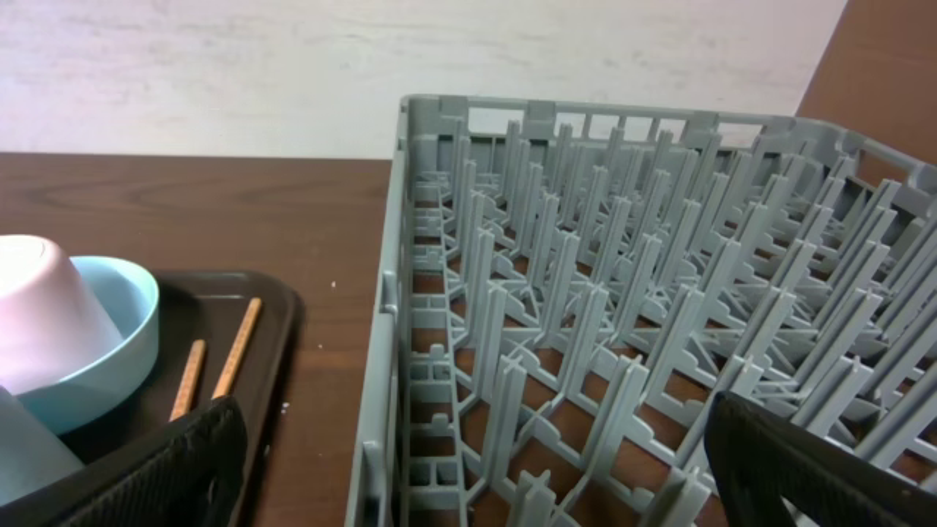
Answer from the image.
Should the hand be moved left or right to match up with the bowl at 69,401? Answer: Left
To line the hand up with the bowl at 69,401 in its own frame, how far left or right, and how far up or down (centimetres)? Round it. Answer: 20 cm to the left, 10 cm down
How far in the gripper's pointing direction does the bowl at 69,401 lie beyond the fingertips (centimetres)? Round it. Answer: 12 cm
